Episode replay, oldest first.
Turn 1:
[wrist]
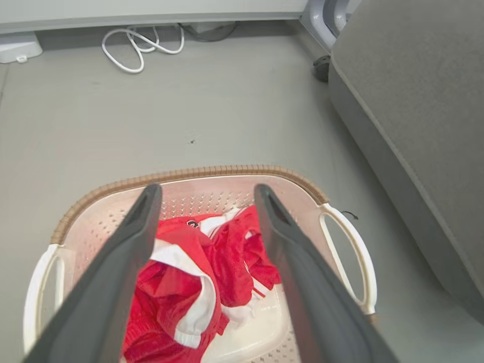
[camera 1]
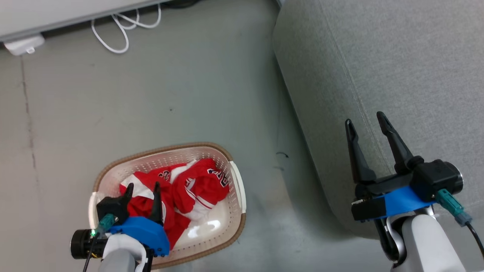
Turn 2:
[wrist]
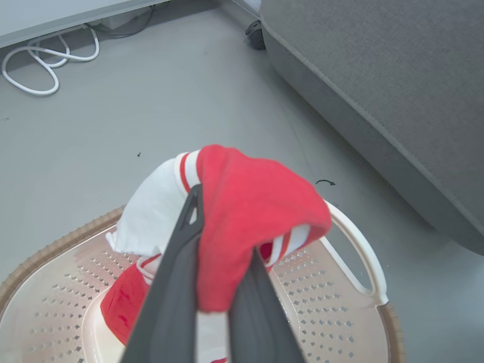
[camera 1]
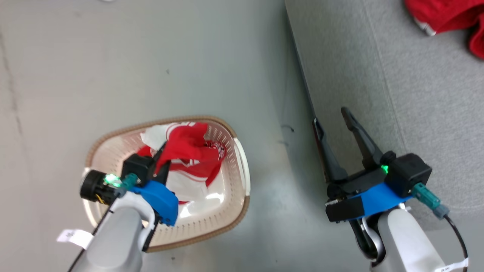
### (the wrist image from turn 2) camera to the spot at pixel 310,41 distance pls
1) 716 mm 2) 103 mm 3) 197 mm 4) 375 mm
4

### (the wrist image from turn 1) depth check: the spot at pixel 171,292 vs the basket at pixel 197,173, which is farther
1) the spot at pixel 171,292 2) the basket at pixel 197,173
2

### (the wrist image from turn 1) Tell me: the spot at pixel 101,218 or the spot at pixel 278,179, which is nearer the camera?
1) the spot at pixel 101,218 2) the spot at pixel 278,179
1

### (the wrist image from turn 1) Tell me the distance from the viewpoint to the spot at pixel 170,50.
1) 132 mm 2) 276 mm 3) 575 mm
3

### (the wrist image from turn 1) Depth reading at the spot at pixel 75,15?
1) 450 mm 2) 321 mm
1

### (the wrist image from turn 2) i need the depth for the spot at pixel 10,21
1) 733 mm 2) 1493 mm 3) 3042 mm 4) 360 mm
4

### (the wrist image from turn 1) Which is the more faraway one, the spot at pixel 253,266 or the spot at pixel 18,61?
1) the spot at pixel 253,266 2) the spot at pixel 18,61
2

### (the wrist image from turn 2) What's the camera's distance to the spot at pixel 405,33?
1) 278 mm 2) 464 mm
1

